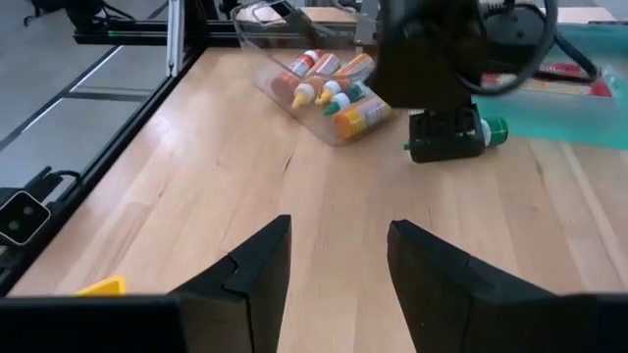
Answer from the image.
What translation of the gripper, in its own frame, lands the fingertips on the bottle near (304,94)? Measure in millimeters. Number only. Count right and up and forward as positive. [-22, +9, +323]
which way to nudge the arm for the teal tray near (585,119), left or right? right
